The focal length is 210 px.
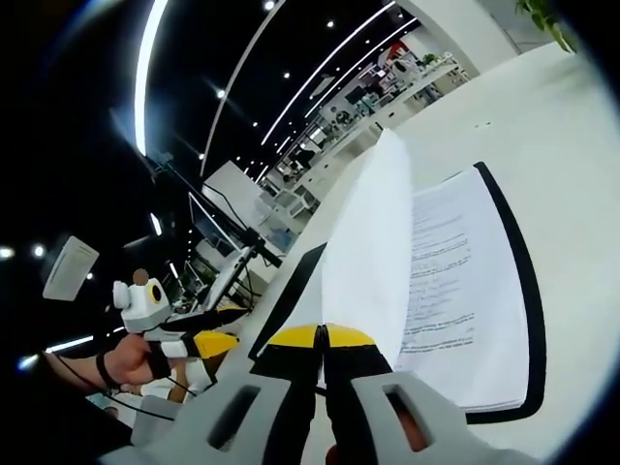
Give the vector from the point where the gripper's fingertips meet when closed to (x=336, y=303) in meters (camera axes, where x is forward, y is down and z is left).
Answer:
(0.012, -0.015, -0.009)

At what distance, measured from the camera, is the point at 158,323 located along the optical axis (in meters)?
0.198

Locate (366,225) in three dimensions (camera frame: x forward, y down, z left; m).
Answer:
(0.159, -0.009, -0.039)

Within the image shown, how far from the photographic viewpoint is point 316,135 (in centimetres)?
526.8

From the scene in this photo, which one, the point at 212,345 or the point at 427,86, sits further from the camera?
the point at 427,86

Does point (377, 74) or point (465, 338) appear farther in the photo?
point (377, 74)

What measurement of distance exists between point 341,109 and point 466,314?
607.6 cm

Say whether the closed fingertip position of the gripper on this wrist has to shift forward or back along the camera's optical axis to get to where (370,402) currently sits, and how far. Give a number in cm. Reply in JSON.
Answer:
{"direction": "back", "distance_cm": 8.1}

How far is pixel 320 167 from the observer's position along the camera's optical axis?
292.1cm

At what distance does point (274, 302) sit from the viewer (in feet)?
1.625

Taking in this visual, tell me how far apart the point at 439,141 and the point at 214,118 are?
12.123 feet

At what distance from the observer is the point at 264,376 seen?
0.189 ft

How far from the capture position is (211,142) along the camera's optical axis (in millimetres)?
3368

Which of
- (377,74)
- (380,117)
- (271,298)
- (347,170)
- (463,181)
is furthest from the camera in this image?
(377,74)

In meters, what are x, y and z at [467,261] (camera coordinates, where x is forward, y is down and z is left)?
(0.155, 0.023, -0.141)

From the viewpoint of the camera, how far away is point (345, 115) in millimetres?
4946

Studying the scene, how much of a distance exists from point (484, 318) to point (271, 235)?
4.253m

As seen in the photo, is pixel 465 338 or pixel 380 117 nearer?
pixel 465 338

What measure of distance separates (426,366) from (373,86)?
210.06 inches

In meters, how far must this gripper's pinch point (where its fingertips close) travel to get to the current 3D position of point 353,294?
0.032

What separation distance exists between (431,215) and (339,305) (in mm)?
192

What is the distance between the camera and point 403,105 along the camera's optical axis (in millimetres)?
1712

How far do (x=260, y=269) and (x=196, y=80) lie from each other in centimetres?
294.1

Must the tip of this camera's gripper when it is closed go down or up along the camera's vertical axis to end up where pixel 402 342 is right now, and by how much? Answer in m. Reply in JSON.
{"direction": "down", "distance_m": 0.032}

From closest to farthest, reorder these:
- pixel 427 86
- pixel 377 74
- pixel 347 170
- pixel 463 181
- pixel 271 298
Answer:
pixel 463 181
pixel 271 298
pixel 347 170
pixel 427 86
pixel 377 74

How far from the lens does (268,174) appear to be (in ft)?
17.884

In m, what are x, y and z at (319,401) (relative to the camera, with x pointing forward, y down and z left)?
(0.174, 0.183, -0.001)
